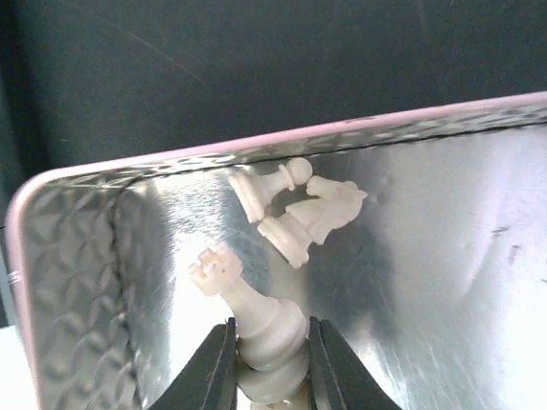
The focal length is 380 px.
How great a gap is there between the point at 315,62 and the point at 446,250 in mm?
72

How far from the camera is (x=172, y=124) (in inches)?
4.96

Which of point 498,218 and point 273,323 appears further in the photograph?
point 498,218

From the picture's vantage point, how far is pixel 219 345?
0.248 ft

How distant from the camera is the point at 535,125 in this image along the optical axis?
113mm

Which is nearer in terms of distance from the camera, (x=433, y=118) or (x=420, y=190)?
(x=433, y=118)

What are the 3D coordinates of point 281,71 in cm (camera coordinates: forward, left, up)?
(12.2, -0.2, 4.3)

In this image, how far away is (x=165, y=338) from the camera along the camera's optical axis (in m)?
0.126

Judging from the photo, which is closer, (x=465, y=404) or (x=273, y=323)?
(x=273, y=323)

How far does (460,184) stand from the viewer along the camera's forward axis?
11.6 centimetres

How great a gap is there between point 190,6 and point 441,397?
0.151 metres

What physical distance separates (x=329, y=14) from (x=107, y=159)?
0.289ft

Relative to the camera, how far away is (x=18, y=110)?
122 millimetres

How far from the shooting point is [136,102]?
12.7 centimetres

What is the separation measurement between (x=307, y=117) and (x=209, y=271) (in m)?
0.063

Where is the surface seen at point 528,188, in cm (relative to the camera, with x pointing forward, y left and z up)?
(11.4, -7.6, 0.5)

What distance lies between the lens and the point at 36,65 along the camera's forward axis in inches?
5.09

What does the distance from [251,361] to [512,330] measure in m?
0.085

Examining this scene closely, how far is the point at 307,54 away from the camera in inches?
4.78

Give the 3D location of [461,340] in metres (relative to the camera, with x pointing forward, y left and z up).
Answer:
(0.117, -0.059, -0.042)
